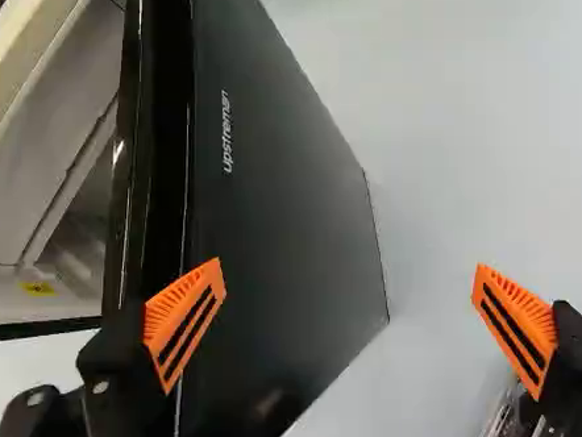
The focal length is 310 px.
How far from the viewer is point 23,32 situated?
0.908 ft

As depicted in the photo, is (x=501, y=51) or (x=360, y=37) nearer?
(x=501, y=51)

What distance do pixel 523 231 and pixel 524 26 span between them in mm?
661

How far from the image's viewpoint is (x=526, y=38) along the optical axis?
0.837 m

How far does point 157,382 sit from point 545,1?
1.337 metres

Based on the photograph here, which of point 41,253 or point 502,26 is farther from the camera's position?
point 502,26

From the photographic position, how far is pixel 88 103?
1.367ft

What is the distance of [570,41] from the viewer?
77.9 cm

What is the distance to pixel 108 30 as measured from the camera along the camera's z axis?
0.398 metres

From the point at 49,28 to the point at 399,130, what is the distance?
0.870m

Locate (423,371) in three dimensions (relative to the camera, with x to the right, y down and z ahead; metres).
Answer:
(0.348, 0.404, 0.800)

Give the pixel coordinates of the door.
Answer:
[273, 215]

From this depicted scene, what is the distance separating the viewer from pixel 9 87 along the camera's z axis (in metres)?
0.288

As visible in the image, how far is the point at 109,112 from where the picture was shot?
0.451 meters

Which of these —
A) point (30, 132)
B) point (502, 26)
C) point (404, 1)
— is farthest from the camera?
point (404, 1)

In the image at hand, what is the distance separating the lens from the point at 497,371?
73.5cm

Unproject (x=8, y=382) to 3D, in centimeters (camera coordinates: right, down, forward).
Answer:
(-102.6, 60.1, 137.9)

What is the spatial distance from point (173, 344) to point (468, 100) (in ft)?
3.398
